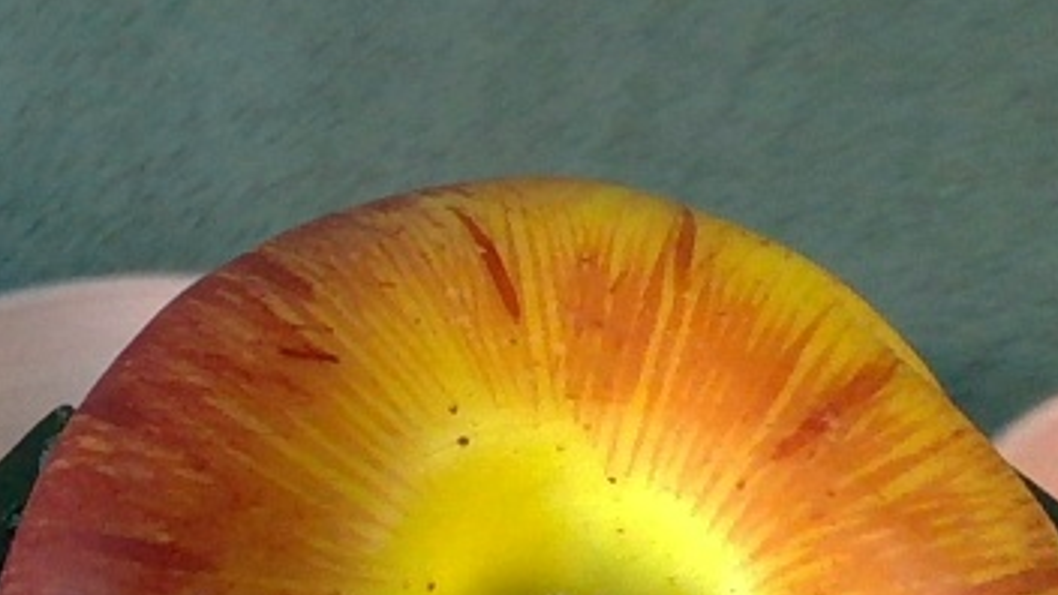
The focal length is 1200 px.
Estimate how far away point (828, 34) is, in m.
0.33
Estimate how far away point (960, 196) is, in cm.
30.0
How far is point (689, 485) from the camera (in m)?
0.07
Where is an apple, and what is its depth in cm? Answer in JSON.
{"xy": [518, 530], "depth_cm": 6.8}
